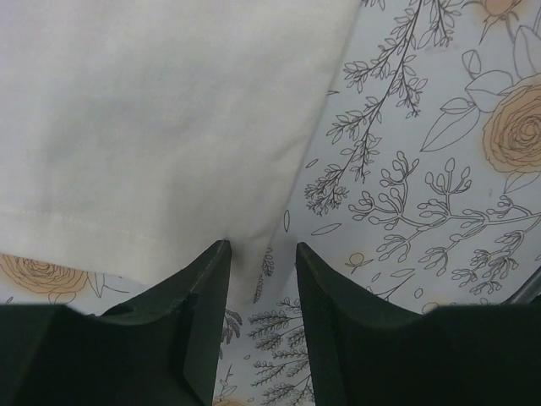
Q: Which is at a greater distance from the camera, the point at column 351, row 18 or the point at column 391, row 264?
A. the point at column 351, row 18 B. the point at column 391, row 264
A: B
Q: Which is at a greater distance from the camera, the point at column 140, row 143 or the point at column 287, row 339?
A. the point at column 287, row 339 B. the point at column 140, row 143
A: A
Q: Which is at a greater distance from the camera, the point at column 99, row 269 or the point at column 219, row 158?
A. the point at column 219, row 158 B. the point at column 99, row 269
A: B
Q: What depth does the camera see the point at column 404, row 168 at?
A. 31 cm B. 14 cm C. 21 cm
A: B
Q: Work out how far the point at column 404, row 168 is from the point at column 140, row 143.
A. 3 cm B. 11 cm C. 6 cm D. 2 cm
A: B
Q: Work out how far the point at column 219, row 158 is from the point at column 351, row 18.
A. 7 cm B. 4 cm C. 3 cm D. 2 cm
A: A
